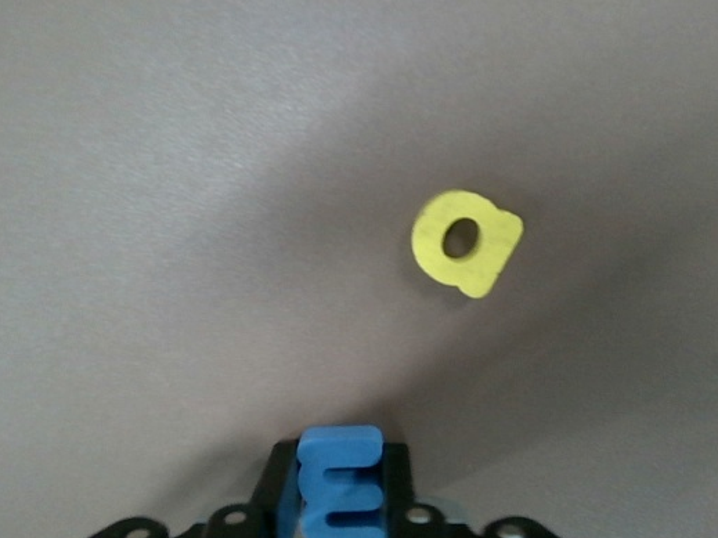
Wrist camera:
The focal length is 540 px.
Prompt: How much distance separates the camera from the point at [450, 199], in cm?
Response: 13.6 centimetres

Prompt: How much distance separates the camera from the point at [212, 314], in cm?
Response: 15.0 centimetres

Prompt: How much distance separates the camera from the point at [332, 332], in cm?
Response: 15.0 centimetres

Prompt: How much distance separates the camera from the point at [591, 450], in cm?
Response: 15.4 centimetres

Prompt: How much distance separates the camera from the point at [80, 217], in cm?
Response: 14.7 centimetres

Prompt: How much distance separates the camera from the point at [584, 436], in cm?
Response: 15.3 centimetres

